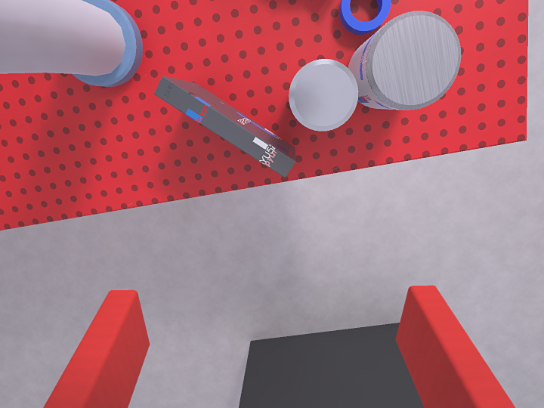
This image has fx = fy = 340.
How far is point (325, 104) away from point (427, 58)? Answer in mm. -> 91 millimetres
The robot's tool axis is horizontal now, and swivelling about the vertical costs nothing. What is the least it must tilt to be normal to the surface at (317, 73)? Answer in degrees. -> 90 degrees
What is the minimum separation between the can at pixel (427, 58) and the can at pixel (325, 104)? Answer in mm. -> 13 millimetres
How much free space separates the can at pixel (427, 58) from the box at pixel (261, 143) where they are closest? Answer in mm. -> 86 millimetres
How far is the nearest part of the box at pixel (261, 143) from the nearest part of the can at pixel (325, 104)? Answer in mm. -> 30 millimetres
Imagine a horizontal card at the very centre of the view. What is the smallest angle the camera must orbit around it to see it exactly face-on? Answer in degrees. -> 17 degrees
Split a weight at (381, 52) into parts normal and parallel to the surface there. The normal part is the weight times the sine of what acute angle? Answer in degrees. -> 90 degrees
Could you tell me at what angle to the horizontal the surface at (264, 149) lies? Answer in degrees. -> 0 degrees
